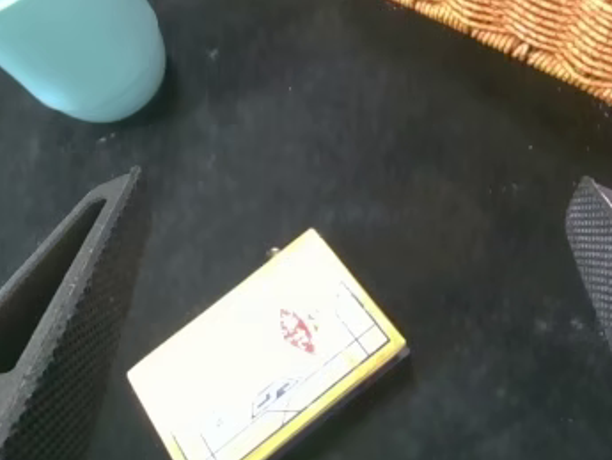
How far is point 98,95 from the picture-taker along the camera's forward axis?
280mm

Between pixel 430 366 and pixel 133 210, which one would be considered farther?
pixel 430 366

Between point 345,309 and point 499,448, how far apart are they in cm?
7.5

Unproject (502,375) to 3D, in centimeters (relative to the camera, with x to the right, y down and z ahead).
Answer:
(7.5, 5.5, 21.7)

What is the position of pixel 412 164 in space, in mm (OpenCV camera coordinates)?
(48, -30, 258)

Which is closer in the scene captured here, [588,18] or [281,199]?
[588,18]

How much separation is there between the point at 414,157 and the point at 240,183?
83 mm

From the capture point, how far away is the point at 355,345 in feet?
0.716

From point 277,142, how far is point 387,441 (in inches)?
5.65

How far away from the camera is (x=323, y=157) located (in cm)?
27.0

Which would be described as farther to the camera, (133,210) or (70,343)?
(133,210)

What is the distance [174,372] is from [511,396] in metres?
0.131

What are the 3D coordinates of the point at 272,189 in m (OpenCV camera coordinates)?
(-0.016, -0.019, 0.271)

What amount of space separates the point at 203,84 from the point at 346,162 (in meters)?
0.094

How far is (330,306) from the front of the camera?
22.6 cm

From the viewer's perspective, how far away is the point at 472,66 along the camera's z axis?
269 mm

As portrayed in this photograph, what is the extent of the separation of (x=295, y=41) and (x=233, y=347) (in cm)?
16.2

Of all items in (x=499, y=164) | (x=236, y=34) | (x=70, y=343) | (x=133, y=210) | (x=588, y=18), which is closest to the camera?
(x=70, y=343)

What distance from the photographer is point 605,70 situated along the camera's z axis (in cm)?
23.3

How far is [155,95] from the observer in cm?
30.9

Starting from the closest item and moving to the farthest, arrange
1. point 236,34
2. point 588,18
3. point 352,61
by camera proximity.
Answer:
1. point 588,18
2. point 352,61
3. point 236,34

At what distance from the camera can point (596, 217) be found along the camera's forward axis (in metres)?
0.107

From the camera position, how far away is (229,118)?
292mm
